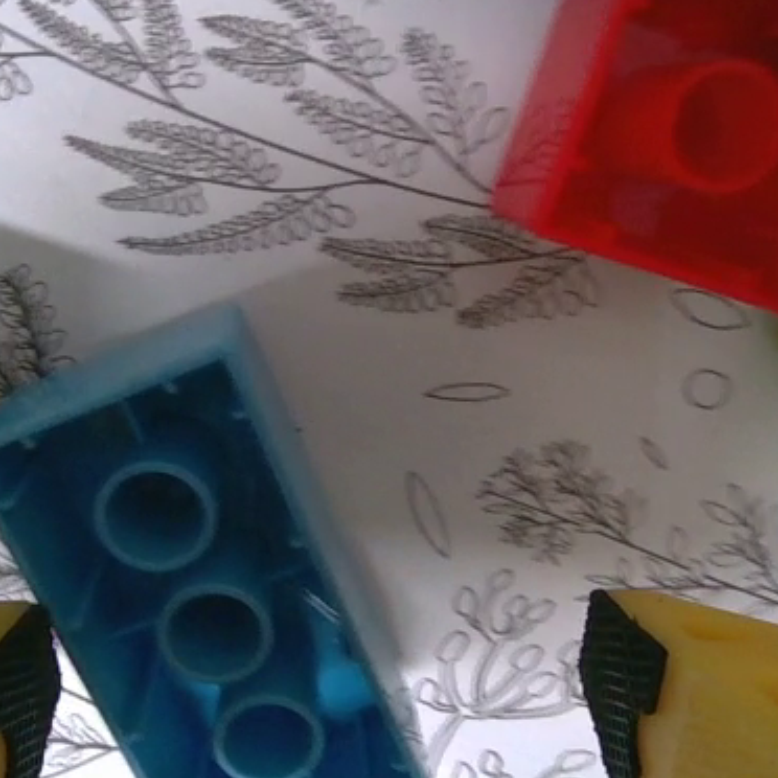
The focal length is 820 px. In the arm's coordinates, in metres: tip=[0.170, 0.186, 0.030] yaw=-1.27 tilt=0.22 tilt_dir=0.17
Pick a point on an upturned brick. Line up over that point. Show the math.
Upturned brick: pixel (189, 597)
Spot straight below the gripper: (317, 610)
Gap right in the image: about -0.015 m
Gap up in the image: about 0.003 m
Image right, in the arm's axes = (cos(yaw), sin(yaw)) = (cos(-1.27), sin(-1.27)) = (0.296, -0.955)
Image up, in the arm's axes = (-sin(yaw), cos(yaw)) = (0.955, 0.296)
Move = gap right * image right + gap up * image up = -0.015 * (0.296, -0.955) + 0.003 * (0.955, 0.296) = (-0.002, 0.015) m
Target = tip + move = (0.170, 0.186) + (-0.002, 0.015) = (0.168, 0.201) m
Distance to move = sqrt((-0.002)^2 + 0.015^2) = 0.015 m
Lined up already (within 0.02 m)? 0.015 < 0.02, so yes
